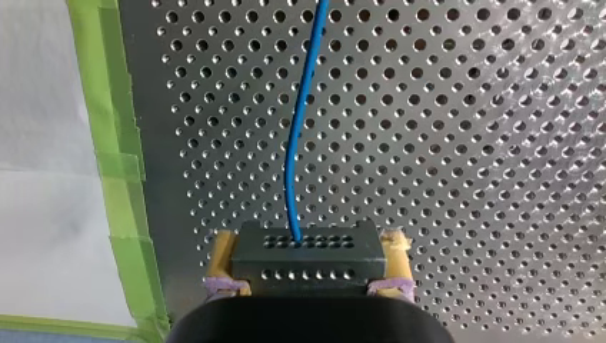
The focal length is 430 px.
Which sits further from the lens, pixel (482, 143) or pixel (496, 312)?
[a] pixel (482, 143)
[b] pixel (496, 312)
[b] pixel (496, 312)
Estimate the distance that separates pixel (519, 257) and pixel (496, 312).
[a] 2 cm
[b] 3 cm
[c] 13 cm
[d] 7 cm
[d] 7 cm
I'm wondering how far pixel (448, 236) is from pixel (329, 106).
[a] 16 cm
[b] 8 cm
[a] 16 cm
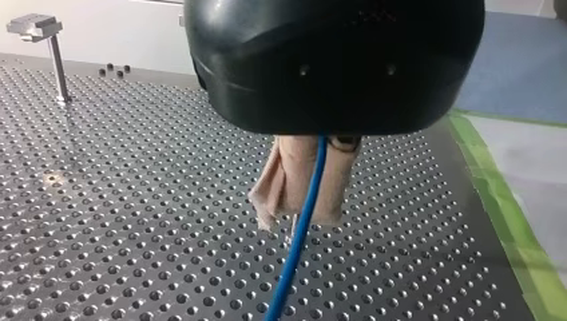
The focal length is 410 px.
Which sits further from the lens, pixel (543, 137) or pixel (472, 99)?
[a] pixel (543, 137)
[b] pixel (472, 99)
[b] pixel (472, 99)
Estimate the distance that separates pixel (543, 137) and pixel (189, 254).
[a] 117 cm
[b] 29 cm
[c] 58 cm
[c] 58 cm
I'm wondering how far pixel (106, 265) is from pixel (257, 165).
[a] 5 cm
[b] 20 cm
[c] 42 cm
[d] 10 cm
[b] 20 cm
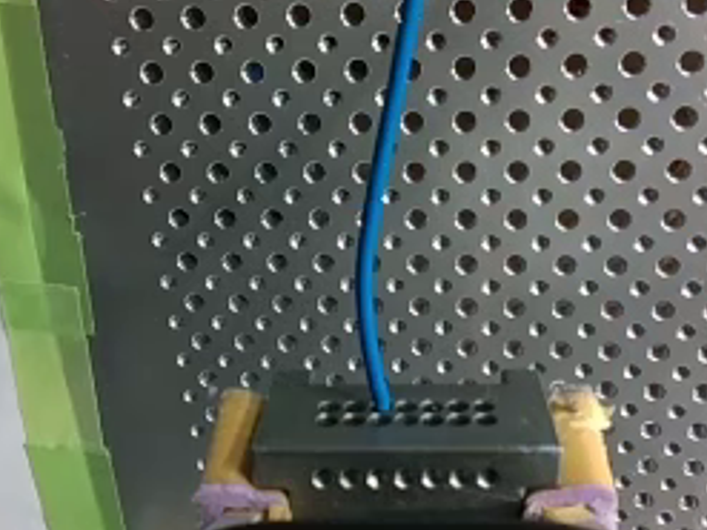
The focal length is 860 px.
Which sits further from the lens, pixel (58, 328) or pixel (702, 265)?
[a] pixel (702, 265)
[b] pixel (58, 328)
[b] pixel (58, 328)
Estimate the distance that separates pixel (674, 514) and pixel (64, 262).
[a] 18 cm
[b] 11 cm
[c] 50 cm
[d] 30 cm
[d] 30 cm
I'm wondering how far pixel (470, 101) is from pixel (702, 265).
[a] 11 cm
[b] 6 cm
[a] 11 cm
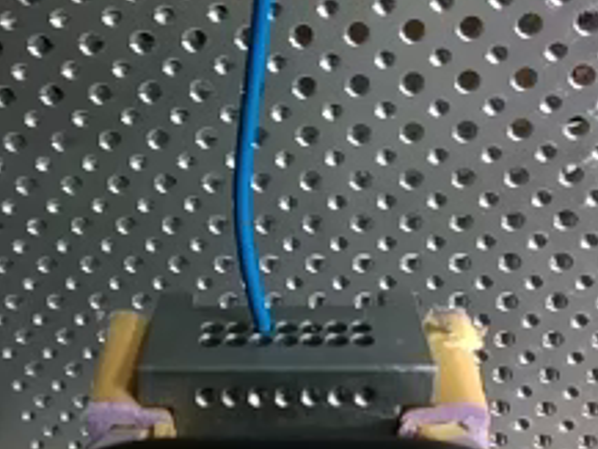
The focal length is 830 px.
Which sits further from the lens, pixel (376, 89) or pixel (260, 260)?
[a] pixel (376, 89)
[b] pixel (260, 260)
[b] pixel (260, 260)
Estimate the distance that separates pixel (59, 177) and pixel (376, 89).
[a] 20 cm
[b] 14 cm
[b] 14 cm
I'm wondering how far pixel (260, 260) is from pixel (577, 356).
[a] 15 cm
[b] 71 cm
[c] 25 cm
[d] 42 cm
[a] 15 cm
